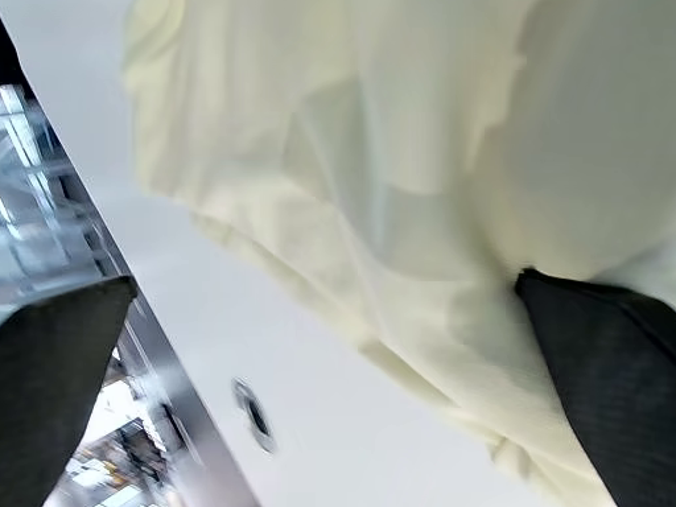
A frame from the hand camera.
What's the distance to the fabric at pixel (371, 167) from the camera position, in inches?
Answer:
Depth: 4.0 inches.
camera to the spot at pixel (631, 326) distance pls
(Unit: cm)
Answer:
Close to 5.7 centimetres.
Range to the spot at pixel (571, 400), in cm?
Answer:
I'd estimate 7.3 centimetres.
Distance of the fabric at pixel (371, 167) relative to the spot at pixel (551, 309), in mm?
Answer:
~53 millimetres
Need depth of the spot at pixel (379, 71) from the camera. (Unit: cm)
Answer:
Close to 8.7 centimetres.
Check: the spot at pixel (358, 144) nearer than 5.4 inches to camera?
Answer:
yes
